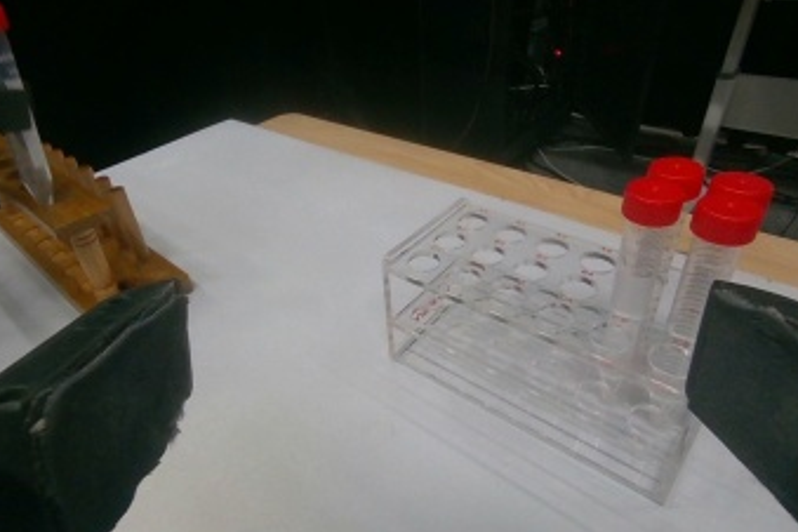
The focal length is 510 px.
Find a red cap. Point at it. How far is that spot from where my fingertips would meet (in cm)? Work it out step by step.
Where the fingertips would meet: pixel (425, 299), depth ≈ 11.2 cm
Red cap: pixel (655, 196), depth ≈ 19.2 cm
Forward = object depth − fingertip depth = 19.2 − 11.2 = 8.0 cm
Right of the fingertips ≈ 9.3 cm
Down from the fingertips ≈ -3.4 cm
Total distance = √(forward² + right² + down²) = √(8.0² + 9.3² + (-3.4)²) = 12.7 cm
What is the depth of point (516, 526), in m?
0.22
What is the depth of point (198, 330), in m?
0.34
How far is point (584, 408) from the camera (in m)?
0.26
